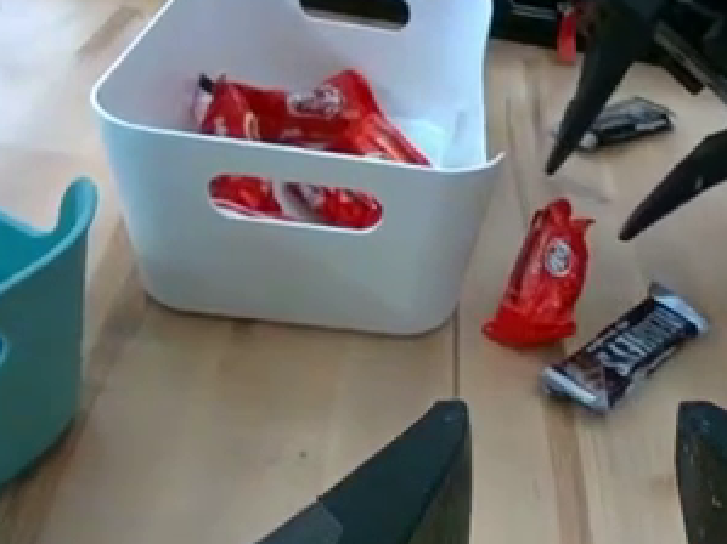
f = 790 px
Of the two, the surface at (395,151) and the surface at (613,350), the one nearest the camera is the surface at (613,350).
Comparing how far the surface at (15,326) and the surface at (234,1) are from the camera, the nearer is the surface at (15,326).
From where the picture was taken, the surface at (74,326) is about 24 cm away.
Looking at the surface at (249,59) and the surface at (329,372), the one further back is the surface at (249,59).
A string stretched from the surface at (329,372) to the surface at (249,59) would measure 19 cm.
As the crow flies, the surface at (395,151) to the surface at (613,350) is 14 cm.
